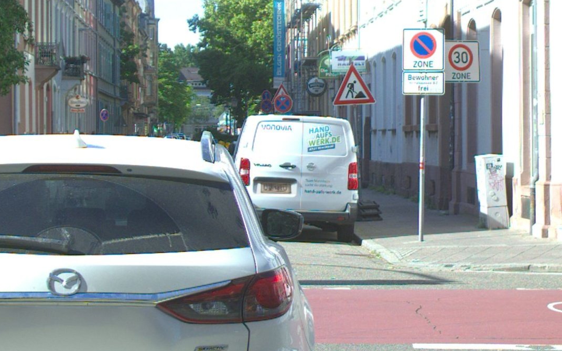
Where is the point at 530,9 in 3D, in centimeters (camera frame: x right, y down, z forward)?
(379, -251, 2734)

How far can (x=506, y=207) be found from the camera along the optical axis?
27501 millimetres

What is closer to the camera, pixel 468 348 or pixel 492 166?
pixel 468 348

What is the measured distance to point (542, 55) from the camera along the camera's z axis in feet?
88.2

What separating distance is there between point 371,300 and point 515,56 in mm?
14997

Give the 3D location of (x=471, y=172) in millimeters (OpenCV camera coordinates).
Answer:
(3509, -54, 33193)

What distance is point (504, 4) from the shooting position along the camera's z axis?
30.0 meters

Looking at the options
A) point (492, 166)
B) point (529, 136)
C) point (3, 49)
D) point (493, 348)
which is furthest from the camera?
point (3, 49)

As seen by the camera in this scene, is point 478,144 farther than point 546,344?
Yes

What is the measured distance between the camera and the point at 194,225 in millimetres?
6407

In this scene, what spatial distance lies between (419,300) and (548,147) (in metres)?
12.2

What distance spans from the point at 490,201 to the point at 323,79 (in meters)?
35.8

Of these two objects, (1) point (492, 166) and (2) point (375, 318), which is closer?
(2) point (375, 318)

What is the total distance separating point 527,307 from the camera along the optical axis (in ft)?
47.6

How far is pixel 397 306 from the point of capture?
14.6m

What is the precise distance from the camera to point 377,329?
1312cm

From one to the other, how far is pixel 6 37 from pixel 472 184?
34.7ft

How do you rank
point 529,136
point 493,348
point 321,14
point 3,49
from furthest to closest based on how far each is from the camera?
1. point 321,14
2. point 3,49
3. point 529,136
4. point 493,348

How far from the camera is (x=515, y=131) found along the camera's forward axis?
1164 inches

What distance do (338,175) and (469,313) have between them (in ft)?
40.7

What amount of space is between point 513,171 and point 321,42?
45.8 m

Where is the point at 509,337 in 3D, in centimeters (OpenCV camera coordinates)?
(160, 113, 1264)

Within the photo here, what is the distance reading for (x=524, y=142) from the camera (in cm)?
2795
